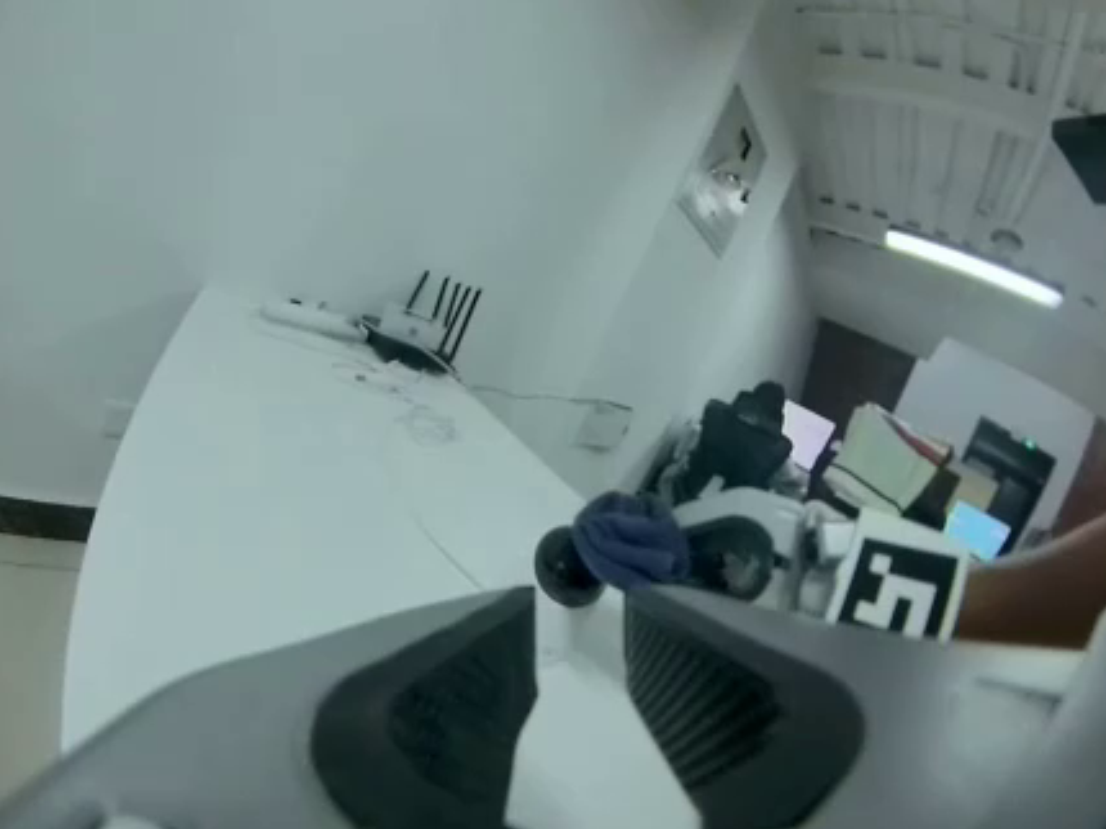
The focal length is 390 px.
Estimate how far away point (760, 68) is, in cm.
121.8
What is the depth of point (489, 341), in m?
1.316
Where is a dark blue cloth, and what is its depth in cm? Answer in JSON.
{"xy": [631, 544], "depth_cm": 23.6}
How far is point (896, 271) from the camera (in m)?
2.724
